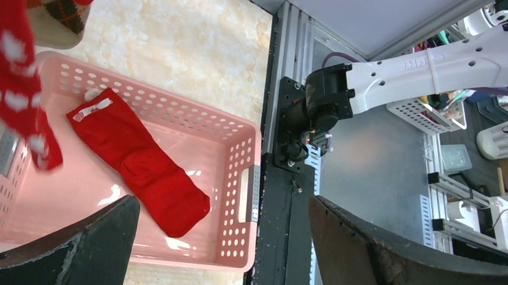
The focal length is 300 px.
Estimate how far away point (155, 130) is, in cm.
44.6
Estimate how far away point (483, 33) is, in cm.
37.8
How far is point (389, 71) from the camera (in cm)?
42.2
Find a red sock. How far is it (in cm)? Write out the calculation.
Location: (111, 130)
Opposite edges: (86, 102), (195, 223)
Size in the image = √((195 − 86)² + (223 − 102)²) = 163 px
Actual size ≈ 21.5 cm
Depth = focal length × actual size / size in the image = 300 × 21.5 / 163 = 39.6 cm
